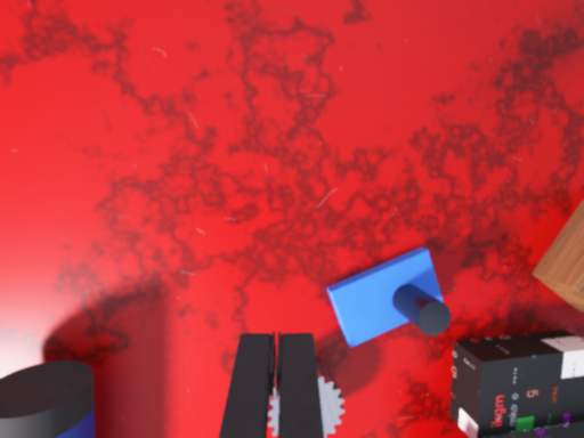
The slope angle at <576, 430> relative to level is 76 deg.
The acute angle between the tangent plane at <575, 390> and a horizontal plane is 0 deg.
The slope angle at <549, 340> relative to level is 90 deg.
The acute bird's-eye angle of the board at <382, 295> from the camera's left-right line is 20 deg.
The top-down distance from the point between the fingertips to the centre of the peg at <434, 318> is 97mm.
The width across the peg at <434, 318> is 20mm.
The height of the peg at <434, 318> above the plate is 31mm.
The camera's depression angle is 77 deg.
